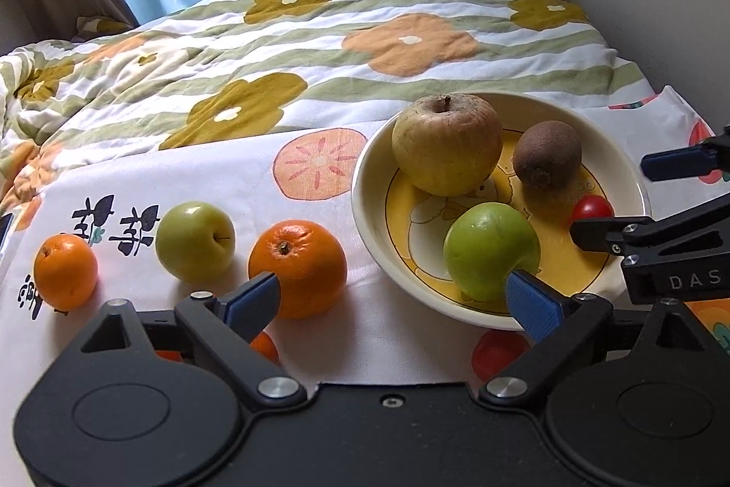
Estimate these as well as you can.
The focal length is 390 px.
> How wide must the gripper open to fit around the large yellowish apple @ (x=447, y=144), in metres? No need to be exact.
About 0.07 metres across.
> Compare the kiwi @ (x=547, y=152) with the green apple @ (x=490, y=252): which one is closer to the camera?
The green apple is in front.
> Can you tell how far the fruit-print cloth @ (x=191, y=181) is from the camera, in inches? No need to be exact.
Roughly 12 inches.
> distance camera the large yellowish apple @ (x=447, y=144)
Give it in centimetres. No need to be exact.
Roughly 22 centimetres.
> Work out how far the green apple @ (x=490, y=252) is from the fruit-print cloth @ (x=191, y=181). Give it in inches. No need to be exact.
It comes to 10 inches.
